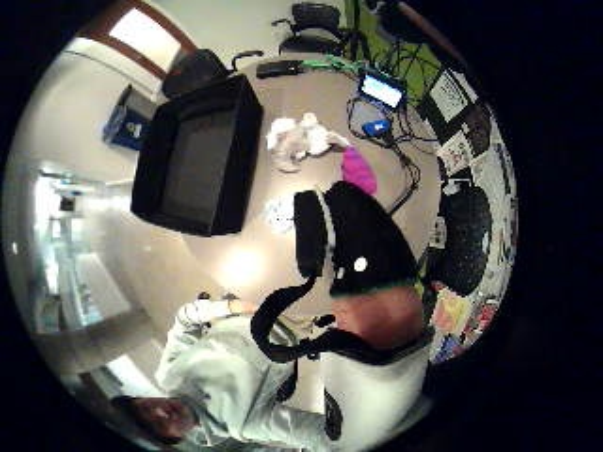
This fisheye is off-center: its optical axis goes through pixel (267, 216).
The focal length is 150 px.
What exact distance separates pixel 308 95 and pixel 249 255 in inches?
20.05

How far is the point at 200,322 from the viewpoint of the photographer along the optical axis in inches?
19.03

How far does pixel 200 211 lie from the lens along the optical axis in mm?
420

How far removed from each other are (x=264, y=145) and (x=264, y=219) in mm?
205

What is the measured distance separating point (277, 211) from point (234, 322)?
500mm

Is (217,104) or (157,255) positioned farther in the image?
(157,255)

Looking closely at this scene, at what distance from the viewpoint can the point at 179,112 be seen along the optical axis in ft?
1.285

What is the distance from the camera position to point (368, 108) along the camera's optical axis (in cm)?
30.5

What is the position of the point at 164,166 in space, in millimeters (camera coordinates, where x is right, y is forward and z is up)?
(-377, 449, 182)

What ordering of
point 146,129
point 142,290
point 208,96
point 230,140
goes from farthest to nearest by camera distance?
point 142,290
point 146,129
point 208,96
point 230,140

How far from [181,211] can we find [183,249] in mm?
1170

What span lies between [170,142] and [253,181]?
37.7 cm

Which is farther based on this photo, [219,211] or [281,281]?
[281,281]

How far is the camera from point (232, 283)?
40.0 cm

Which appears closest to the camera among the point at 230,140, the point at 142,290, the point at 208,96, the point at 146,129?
the point at 230,140

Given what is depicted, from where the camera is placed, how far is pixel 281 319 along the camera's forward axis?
0.549 metres

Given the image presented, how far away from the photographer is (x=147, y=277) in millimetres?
1610

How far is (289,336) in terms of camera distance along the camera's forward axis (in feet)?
1.620

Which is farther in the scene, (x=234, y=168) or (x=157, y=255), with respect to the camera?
(x=157, y=255)

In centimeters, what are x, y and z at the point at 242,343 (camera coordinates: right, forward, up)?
(-9.1, 41.0, -46.0)

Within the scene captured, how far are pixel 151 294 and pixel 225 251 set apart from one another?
88.47 inches

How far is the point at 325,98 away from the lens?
340 millimetres

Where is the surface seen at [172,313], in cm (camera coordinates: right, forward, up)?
(-126.7, 148.0, -130.5)
